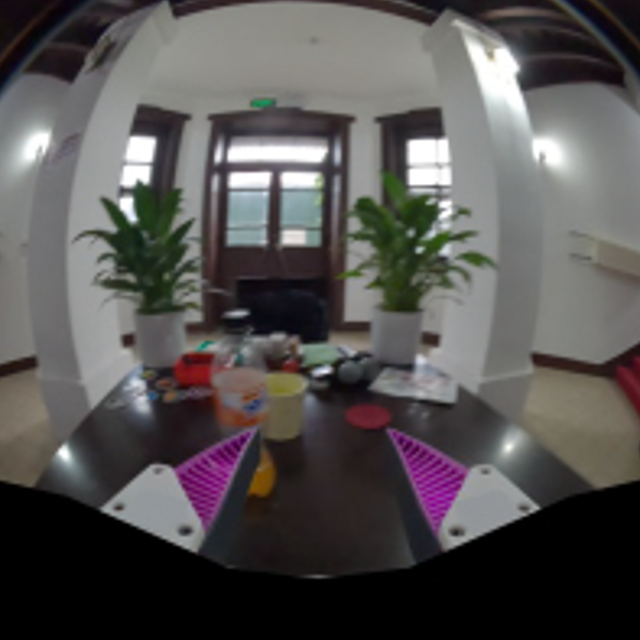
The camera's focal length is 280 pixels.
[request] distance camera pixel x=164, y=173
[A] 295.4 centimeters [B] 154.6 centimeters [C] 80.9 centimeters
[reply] [A] 295.4 centimeters
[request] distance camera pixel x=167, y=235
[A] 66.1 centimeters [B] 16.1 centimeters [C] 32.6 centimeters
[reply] [A] 66.1 centimeters
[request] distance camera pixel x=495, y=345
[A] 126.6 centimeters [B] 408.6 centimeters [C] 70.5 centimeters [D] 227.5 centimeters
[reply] [A] 126.6 centimeters
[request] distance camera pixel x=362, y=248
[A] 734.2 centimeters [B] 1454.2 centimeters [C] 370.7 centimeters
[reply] [C] 370.7 centimeters
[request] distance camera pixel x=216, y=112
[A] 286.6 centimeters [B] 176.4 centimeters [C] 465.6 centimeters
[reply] [A] 286.6 centimeters
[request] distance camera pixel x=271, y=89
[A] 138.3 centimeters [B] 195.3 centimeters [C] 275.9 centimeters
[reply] [C] 275.9 centimeters
